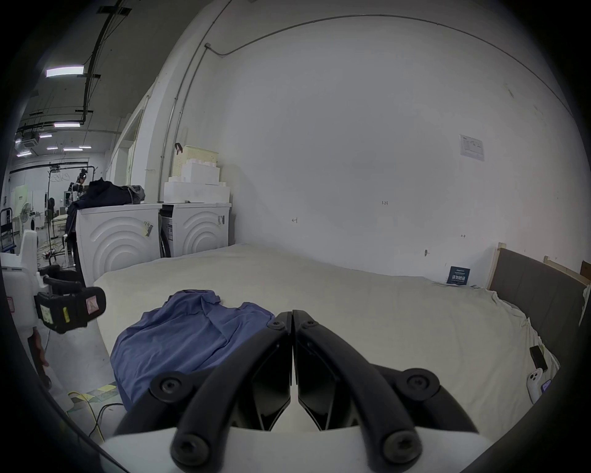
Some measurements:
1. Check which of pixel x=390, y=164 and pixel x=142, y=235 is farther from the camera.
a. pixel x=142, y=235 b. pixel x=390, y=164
b. pixel x=390, y=164
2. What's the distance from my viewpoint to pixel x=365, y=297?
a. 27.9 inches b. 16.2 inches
a. 27.9 inches
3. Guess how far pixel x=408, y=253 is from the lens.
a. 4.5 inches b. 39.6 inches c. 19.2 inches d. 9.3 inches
b. 39.6 inches
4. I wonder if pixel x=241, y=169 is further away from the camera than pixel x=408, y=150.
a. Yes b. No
a. Yes
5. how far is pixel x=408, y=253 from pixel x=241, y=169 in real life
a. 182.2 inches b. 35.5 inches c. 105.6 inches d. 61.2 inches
d. 61.2 inches
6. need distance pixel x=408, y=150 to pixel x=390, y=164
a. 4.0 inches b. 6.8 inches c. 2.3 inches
b. 6.8 inches
